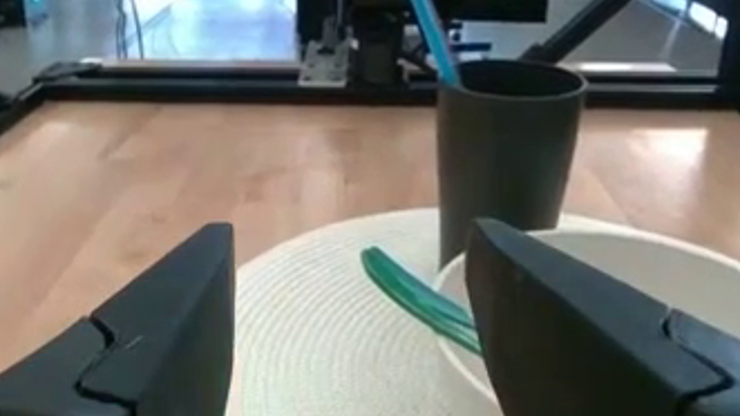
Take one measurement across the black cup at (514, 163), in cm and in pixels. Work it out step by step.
Real size ≈ 6.6 cm
Edges: (439, 163), (571, 163)
Size in the image = 571 - 439 = 132 px
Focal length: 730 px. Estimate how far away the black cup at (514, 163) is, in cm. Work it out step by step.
Distance = focal length * real size / size in the image = 730 * 6.6 / 132 = 36.5 cm
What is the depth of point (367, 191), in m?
0.563
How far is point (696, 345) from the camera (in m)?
0.067
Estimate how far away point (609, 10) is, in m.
0.704
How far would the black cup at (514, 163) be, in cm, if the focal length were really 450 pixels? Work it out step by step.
Distance = focal length * real size / size in the image = 450 * 6.6 / 132 = 22.5 cm
